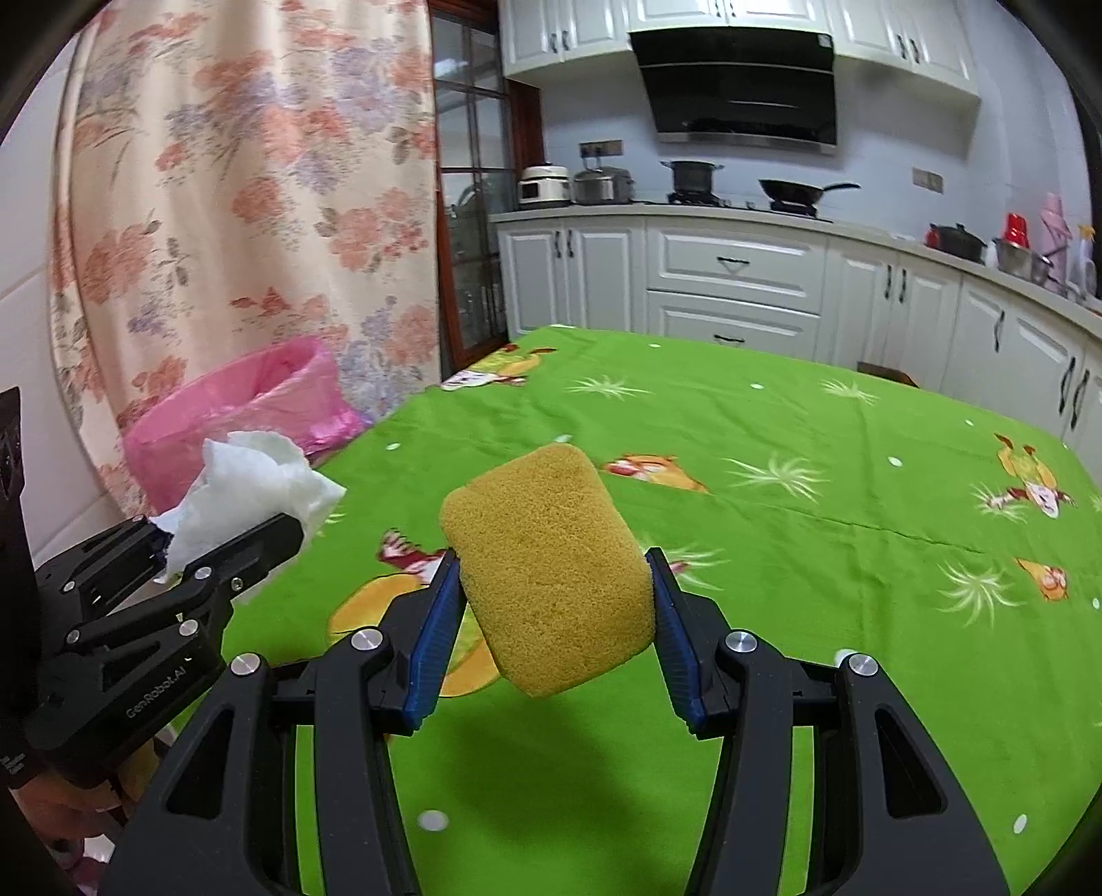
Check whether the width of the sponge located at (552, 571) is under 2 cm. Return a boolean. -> False
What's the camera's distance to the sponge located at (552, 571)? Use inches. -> About 4.2 in
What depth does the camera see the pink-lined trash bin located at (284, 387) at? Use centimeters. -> About 28.6 cm
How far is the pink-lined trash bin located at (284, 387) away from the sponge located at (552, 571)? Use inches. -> About 11.5 in
